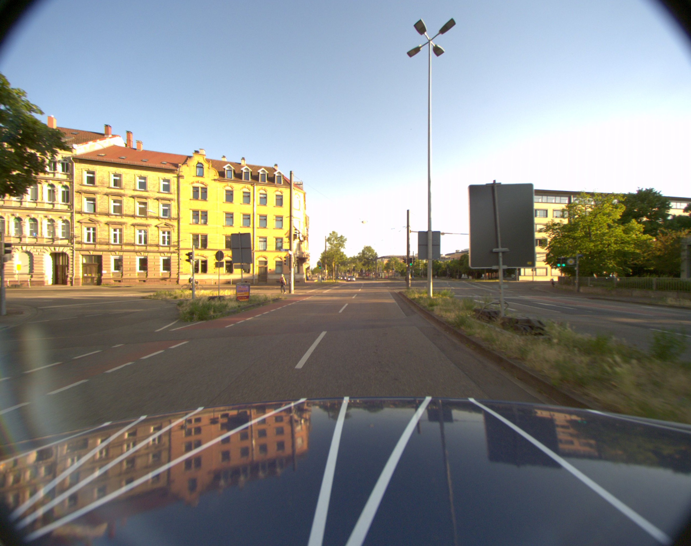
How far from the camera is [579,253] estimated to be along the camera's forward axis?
25.1 meters

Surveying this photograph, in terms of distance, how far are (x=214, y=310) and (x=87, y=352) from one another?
4.17 metres

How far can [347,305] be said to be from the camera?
44.2ft

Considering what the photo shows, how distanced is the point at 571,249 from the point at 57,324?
120 ft

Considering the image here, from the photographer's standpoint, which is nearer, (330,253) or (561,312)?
(561,312)

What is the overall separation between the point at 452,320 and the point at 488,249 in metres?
2.70

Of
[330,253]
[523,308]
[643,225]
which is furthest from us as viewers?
[330,253]

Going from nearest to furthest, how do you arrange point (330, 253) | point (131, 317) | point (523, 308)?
1. point (131, 317)
2. point (523, 308)
3. point (330, 253)

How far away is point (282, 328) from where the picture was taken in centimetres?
792

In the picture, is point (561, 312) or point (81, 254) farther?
point (81, 254)

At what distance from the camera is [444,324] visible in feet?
23.5

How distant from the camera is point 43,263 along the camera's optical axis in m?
29.0

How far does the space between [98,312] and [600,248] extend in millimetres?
36153

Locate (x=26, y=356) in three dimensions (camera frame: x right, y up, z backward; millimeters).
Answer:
(-7399, -1859, -5603)

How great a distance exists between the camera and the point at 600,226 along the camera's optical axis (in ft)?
72.9

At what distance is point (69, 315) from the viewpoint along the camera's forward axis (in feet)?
37.0

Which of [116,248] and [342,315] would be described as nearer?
[342,315]

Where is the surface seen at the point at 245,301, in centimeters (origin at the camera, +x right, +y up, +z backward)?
(-531, -138, -1277)

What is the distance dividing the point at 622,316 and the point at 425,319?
902 cm

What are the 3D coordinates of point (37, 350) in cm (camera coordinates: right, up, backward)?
(-768, -186, -602)

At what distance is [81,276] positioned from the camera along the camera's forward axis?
30.2m

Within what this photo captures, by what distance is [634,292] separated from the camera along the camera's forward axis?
17.0 metres

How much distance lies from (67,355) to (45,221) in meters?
38.8
